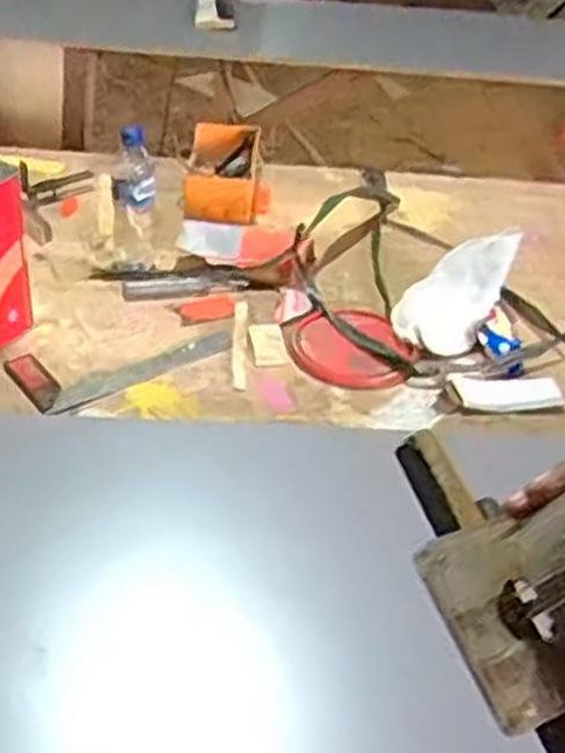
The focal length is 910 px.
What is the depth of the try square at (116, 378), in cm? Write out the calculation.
Opposite edges: (3, 370), (231, 342)
True span ≈ 31.9 cm
Span in pixels = √((231 - 3)² + (370 - 342)²) = 230 px
Distance from the camera = focal length · true span / span in pixels = 910 · 31.9 / 230 = 126.2 cm
